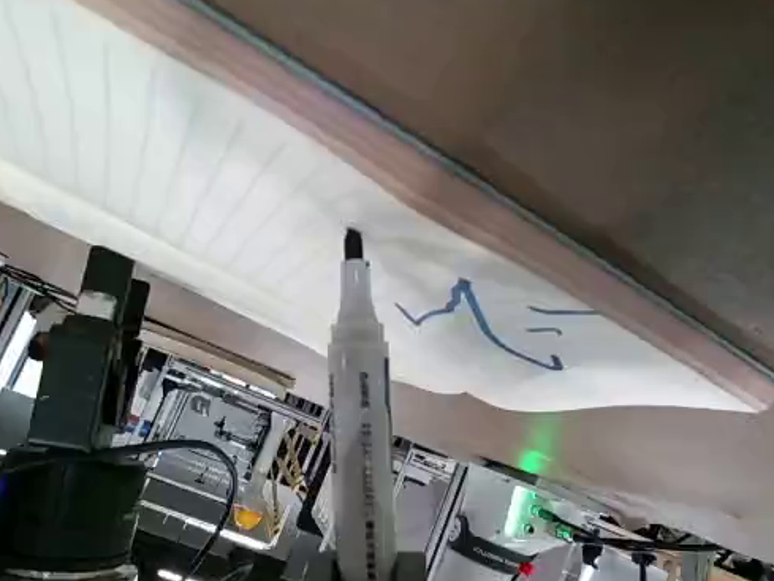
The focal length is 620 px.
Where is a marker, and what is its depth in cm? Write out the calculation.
Pixel: (360, 360)
Edge pixels: (332, 485), (391, 483)
Apparent size = √((391 - 332)² + (485 - 483)²) = 59 px
Physical size ≈ 1.3 cm
Depth = focal length · physical size / apparent size = 620 · 1.3 / 59 = 13.7 cm
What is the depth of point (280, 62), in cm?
9.6
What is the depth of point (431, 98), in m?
0.094
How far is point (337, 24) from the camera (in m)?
0.085
